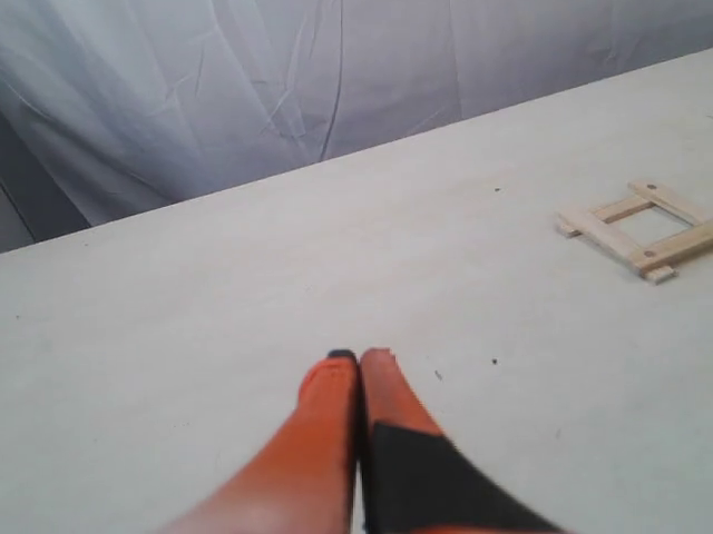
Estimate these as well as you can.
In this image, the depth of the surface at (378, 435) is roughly 3.2 inches.
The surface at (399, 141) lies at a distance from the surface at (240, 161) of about 10.3 inches.
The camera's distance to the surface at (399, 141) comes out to 28.4 inches.
